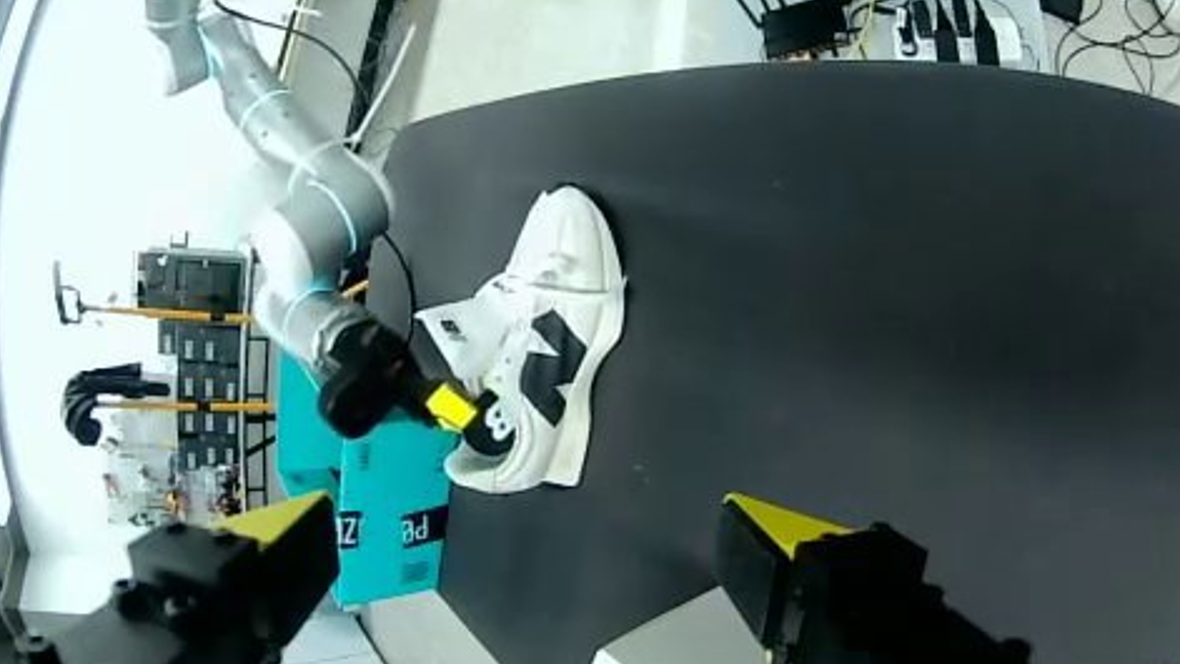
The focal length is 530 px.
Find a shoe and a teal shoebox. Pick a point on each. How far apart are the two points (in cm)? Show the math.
Shoe: at (534, 337), depth ≈ 44.4 cm
Teal shoebox: at (389, 487), depth ≈ 62.2 cm
Offset in the image plane ≈ 26.8 cm
Depth offset = 62.2 - 44.4 = 17.8 cm
Straight-line distance = √(offset in the image plane² + depth offset²) = √(26.8² + 17.8²) = 32.2 cm
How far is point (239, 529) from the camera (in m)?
0.079
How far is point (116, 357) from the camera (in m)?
2.465
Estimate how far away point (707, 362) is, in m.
0.390
